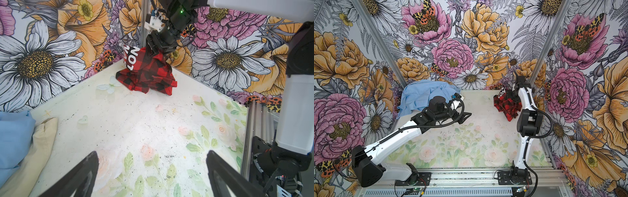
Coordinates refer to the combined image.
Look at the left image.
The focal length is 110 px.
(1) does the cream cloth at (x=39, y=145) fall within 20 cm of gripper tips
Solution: Nope.
